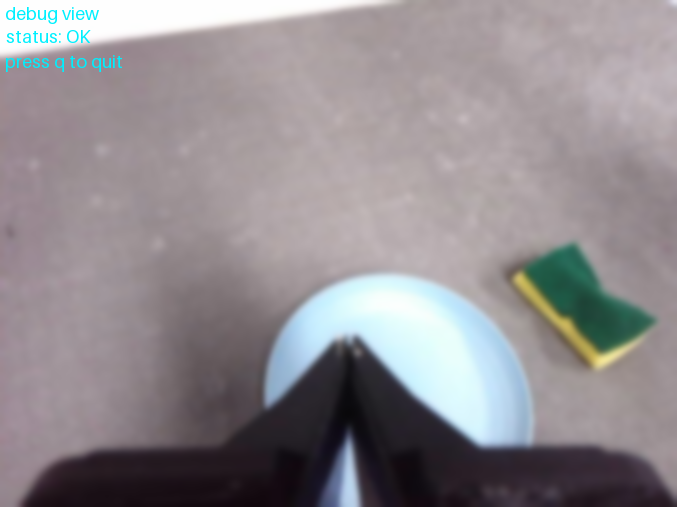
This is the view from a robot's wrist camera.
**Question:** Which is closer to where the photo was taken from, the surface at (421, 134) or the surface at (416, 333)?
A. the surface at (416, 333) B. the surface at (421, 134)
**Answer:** A. the surface at (416, 333)

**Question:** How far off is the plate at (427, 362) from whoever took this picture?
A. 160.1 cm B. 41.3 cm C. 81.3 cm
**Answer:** B. 41.3 cm

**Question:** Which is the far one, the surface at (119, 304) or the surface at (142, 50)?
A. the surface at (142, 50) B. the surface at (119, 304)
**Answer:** A. the surface at (142, 50)

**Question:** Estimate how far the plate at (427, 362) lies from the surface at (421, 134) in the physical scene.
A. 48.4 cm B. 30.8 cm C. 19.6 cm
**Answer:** B. 30.8 cm

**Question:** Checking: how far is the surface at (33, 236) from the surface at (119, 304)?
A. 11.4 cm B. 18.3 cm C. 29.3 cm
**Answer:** A. 11.4 cm

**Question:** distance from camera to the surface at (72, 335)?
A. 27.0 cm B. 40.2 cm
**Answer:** B. 40.2 cm

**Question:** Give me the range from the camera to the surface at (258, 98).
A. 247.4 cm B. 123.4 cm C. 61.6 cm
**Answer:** C. 61.6 cm

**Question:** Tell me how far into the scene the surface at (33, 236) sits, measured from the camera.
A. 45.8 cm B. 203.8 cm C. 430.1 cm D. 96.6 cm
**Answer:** A. 45.8 cm

